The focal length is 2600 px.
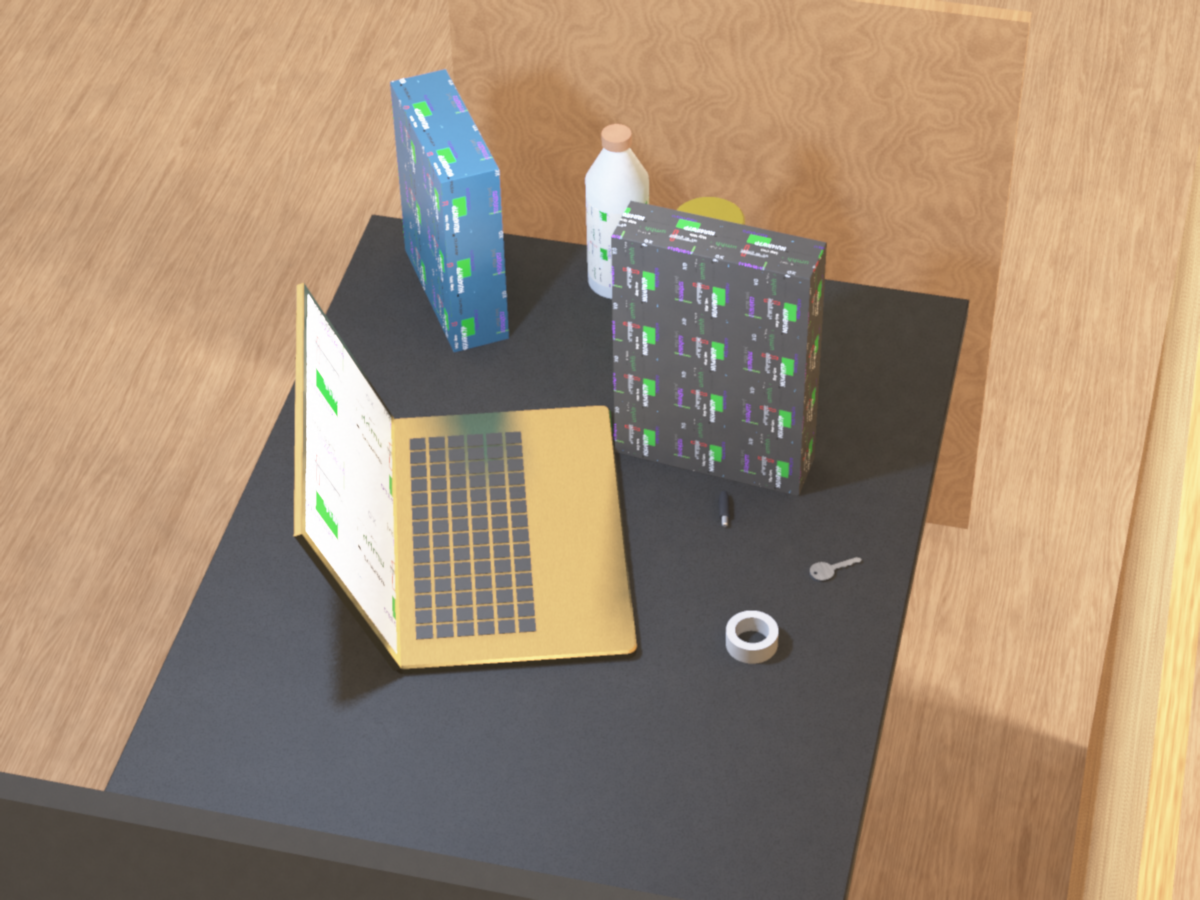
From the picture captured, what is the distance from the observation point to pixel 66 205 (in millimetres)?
3986

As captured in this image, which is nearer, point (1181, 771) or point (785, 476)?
point (1181, 771)

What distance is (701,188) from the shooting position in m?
3.170

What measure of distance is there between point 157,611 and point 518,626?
1.115 metres

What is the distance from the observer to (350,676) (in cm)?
237.8

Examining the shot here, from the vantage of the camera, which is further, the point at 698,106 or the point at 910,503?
the point at 698,106

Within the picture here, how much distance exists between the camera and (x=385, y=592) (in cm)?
239.5

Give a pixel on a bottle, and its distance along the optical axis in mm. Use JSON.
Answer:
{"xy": [610, 200], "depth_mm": 2643}

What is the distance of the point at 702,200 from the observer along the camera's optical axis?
2644mm

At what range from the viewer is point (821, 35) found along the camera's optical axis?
2.969 meters

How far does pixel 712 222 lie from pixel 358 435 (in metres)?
0.395

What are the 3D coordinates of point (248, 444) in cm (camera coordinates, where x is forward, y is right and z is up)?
(361.1, -48.9, 0.8)

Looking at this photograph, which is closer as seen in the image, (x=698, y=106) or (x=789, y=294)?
(x=789, y=294)

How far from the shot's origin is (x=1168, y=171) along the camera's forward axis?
3998 millimetres

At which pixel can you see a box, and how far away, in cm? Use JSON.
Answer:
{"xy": [450, 209], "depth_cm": 255.0}

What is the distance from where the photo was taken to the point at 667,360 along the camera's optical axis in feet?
8.079

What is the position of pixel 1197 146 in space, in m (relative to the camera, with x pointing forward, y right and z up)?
(4.040, 0.929, 0.472)

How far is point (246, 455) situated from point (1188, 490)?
2054 mm

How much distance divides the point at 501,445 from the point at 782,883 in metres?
0.577
